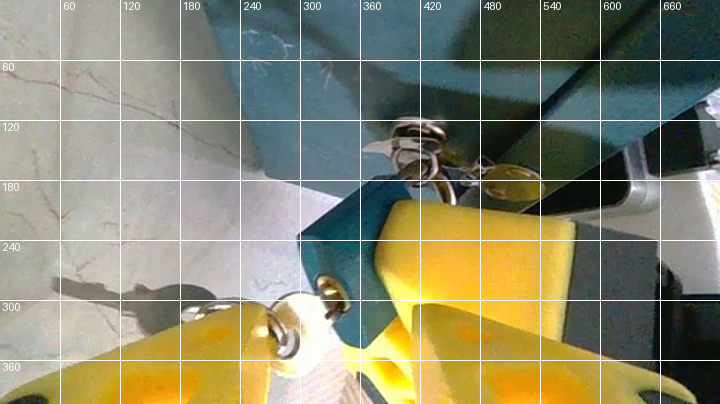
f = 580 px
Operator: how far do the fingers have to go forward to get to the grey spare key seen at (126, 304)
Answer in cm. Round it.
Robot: 3cm
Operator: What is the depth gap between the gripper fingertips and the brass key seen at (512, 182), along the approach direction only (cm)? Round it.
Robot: 4cm
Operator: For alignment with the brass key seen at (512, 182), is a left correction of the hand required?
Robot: No
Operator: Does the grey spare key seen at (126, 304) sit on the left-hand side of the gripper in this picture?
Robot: Yes
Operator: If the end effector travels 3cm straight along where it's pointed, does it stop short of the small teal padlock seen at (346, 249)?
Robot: No
